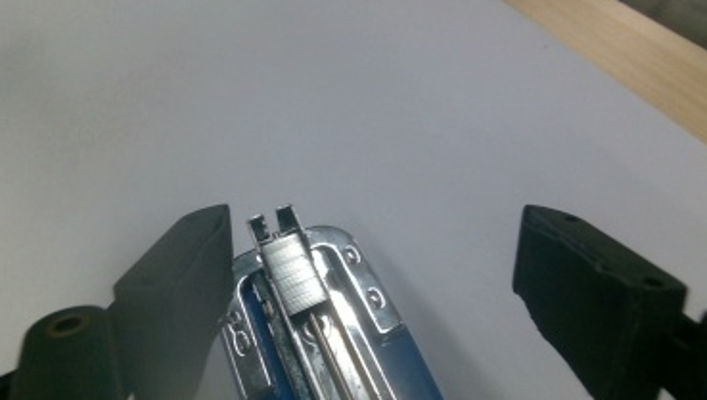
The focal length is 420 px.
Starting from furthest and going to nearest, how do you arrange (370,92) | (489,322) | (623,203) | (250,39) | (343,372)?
(250,39), (370,92), (623,203), (489,322), (343,372)

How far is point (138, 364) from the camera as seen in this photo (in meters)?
0.062

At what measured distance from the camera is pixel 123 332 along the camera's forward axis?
6.2 centimetres

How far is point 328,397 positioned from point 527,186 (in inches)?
4.87

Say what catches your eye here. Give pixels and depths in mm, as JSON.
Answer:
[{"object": "stapler", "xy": [343, 356], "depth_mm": 116}]

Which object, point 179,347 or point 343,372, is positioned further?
point 343,372

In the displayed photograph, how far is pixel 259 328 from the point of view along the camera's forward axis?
12.8 cm

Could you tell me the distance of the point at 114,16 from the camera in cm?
25.9

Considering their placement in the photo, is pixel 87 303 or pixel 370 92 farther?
pixel 370 92

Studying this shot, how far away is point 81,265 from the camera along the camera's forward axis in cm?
15.9

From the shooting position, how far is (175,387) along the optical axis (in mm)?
63

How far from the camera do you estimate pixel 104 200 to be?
0.177 m

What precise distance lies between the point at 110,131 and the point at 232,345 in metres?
0.137

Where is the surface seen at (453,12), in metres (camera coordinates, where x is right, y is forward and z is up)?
(0.061, 0.257, 0.115)

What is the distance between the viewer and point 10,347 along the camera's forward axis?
14.1cm

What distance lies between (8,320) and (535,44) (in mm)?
280

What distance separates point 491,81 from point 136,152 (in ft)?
0.594

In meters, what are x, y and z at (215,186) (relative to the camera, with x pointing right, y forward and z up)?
(-0.061, 0.181, 0.006)
